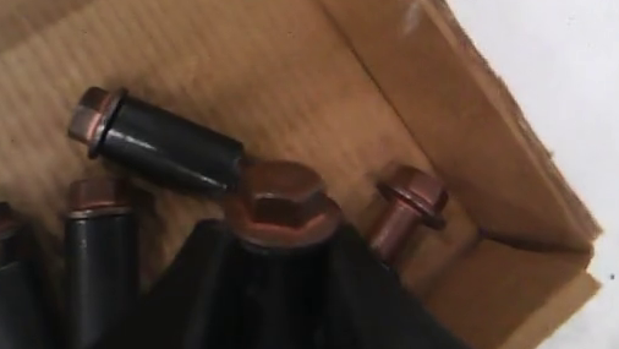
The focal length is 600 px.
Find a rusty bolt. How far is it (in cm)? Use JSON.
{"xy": [416, 196], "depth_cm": 16.0}
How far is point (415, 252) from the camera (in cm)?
17.3
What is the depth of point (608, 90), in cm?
19.4
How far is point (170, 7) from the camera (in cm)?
17.9
